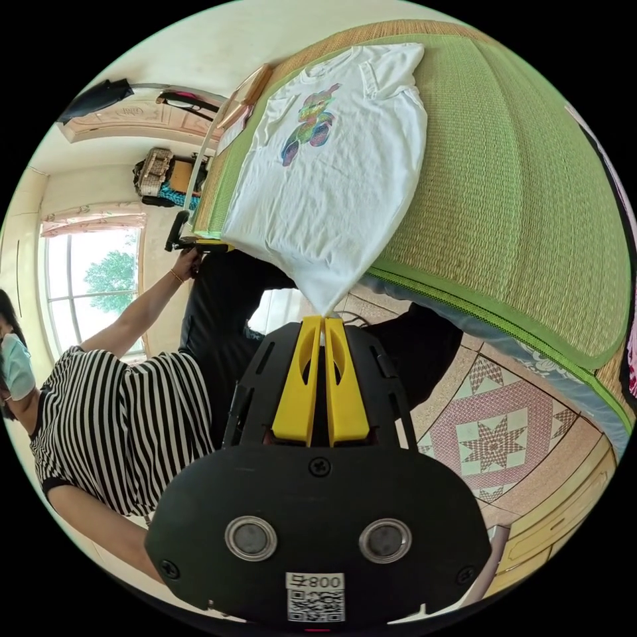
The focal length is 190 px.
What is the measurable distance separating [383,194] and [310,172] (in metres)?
0.164

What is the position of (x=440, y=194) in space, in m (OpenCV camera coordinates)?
(0.138, -0.147, 0.153)

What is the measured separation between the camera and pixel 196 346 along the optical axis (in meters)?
0.403

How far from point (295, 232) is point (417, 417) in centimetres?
84.7

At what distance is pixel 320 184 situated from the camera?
0.257 metres

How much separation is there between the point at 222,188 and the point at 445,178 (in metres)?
0.752

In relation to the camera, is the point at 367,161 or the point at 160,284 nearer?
the point at 367,161

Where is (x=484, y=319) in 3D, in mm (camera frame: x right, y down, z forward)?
(164, -4, 142)

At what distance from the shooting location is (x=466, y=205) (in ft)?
0.450

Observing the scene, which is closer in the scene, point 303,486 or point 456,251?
point 303,486

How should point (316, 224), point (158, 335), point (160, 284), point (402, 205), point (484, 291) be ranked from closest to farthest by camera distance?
point (484, 291)
point (402, 205)
point (316, 224)
point (160, 284)
point (158, 335)

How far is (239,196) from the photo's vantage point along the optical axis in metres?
0.450

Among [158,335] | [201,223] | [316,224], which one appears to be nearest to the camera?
[316,224]

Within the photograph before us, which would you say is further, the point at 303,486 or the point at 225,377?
the point at 225,377

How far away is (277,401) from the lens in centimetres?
6.8

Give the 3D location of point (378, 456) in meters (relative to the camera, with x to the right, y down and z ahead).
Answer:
(0.018, 0.041, 0.046)

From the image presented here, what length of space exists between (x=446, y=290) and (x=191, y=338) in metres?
0.545

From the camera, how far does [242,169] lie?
0.432 m

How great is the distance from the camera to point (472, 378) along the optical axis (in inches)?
21.20

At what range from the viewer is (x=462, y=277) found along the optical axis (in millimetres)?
152

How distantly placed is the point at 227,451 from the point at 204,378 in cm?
35.3

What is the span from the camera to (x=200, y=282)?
47.5 cm

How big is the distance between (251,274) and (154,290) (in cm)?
30.4
